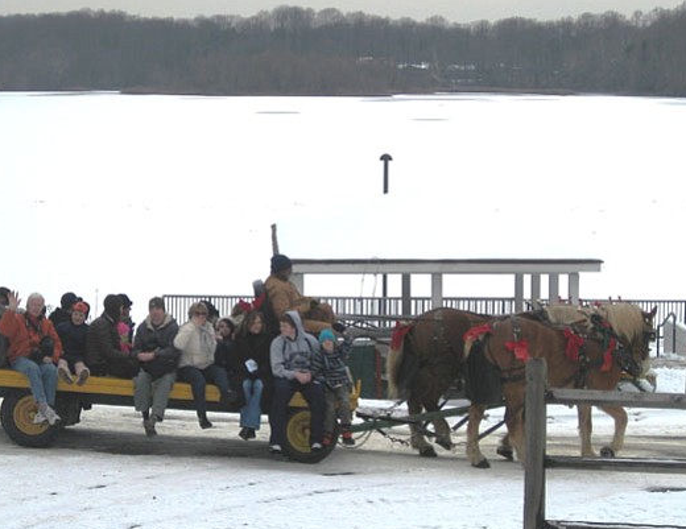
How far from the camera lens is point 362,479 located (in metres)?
11.2

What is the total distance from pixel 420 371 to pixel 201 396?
2081 millimetres

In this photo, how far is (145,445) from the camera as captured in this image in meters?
12.8

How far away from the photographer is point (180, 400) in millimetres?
12677

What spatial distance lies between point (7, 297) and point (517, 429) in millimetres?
4807

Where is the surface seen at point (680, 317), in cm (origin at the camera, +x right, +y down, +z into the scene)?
(677, 106, 2922)

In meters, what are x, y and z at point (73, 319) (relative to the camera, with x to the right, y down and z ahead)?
(-2.41, 0.49, 12.94)

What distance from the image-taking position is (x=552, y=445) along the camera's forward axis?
545 inches

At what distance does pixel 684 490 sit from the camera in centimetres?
1062

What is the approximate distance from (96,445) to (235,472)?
74.8 inches

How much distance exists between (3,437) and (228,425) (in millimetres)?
2510

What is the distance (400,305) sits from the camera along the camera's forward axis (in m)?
26.8

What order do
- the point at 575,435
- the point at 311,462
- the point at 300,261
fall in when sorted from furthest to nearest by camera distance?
the point at 300,261 → the point at 575,435 → the point at 311,462

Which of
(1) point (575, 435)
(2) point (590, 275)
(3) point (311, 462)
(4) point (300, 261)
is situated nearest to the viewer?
(3) point (311, 462)

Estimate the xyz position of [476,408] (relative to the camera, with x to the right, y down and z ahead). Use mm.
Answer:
(1163, 1249, 12629)

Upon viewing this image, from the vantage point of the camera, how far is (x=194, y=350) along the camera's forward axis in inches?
496

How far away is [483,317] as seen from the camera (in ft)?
43.3

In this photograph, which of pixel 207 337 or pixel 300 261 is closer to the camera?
pixel 207 337

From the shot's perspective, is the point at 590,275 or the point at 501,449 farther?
the point at 590,275

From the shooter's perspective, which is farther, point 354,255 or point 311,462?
point 354,255

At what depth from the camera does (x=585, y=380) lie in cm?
1287

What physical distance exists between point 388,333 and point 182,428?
244 cm

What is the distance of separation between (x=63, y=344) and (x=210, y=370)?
135cm
